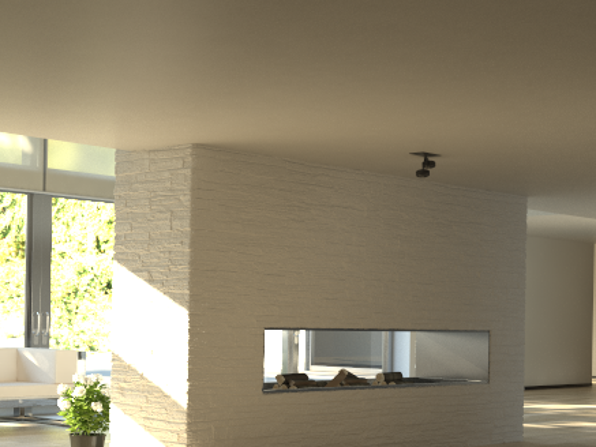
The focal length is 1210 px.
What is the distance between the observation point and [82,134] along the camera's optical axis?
6.77m

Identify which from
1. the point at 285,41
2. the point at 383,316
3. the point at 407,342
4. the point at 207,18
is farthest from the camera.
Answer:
the point at 407,342

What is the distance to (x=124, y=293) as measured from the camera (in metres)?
7.39

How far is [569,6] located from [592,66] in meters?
0.96

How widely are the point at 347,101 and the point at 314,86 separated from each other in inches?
15.5

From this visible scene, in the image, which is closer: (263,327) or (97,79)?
(97,79)

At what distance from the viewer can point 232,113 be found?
608 cm

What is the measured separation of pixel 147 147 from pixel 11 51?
2626mm

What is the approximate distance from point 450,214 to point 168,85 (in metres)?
4.12

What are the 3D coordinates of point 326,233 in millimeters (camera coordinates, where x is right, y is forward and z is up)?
(184, 7975, -69)

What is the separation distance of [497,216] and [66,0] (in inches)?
240

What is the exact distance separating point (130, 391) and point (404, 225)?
2436 mm

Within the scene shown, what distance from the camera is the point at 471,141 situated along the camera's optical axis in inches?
273

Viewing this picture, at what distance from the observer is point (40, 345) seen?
11.1 metres

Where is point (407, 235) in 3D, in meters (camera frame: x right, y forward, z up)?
(0.77, 8.66, -0.09)

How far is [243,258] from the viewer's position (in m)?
7.38

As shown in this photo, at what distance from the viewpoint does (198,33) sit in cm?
439

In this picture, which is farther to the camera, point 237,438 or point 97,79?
point 237,438

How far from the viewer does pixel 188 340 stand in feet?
22.9

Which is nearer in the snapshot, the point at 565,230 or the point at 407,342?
the point at 407,342

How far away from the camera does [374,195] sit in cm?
838

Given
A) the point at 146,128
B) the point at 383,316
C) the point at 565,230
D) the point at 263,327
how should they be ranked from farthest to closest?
1. the point at 565,230
2. the point at 383,316
3. the point at 263,327
4. the point at 146,128

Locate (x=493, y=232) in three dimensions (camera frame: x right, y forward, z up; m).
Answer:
(1.49, 9.50, -0.08)
